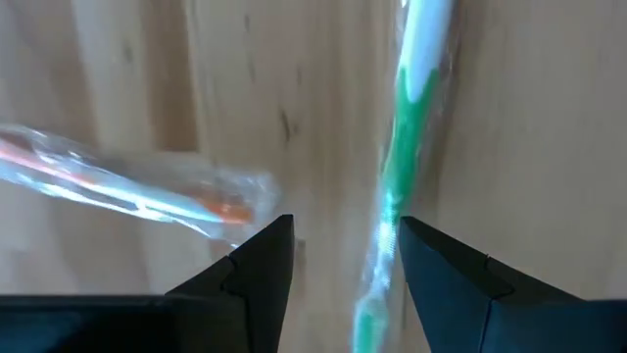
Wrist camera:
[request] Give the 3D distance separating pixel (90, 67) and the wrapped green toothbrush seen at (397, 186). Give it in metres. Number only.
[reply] 0.131
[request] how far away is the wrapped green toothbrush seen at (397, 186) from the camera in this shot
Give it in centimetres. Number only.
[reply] 12.8
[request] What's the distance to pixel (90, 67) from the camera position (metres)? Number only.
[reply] 0.125
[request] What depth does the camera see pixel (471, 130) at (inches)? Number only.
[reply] 4.9
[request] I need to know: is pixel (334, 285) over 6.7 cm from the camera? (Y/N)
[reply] Y
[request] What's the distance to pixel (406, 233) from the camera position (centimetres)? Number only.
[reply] 9.7
